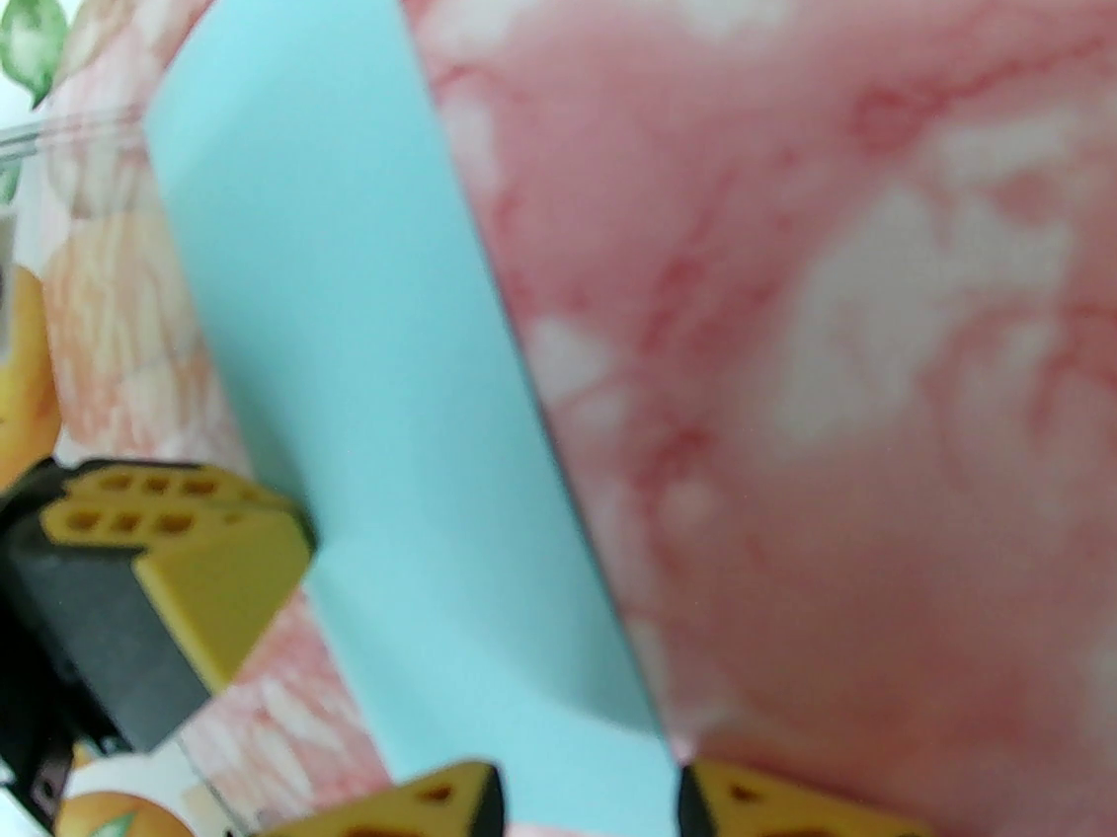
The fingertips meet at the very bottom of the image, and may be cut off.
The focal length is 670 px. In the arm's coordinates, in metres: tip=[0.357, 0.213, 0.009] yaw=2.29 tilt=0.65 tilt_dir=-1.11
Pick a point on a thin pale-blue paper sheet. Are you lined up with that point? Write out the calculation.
Thin pale-blue paper sheet: at (331, 252)
Going straight down, the gripper lands at: (646, 771)
Offset right in the image ≈ -0.063 m
Offset up in the image ≈ 0.080 m
Image right, in the arm's axes = (cos(yaw), sin(yaw)) = (cos(2.29), sin(2.29)) = (-0.659, 0.752)
Image up, in the arm's axes = (-sin(yaw), cos(yaw)) = (-0.752, -0.659)
Move = offset right × image right + offset up × image up = -0.063 × (-0.659, 0.752) + 0.080 × (-0.752, -0.659) = (-0.019, -0.100) m
Target = tip + move = (0.357, 0.213) + (-0.019, -0.100) = (0.338, 0.113) m
Length of the move = √((-0.019)² + (-0.100)²) = 0.102 m
Lined up (within 0.02 m)? 0.102 ≥ 0.02, so no
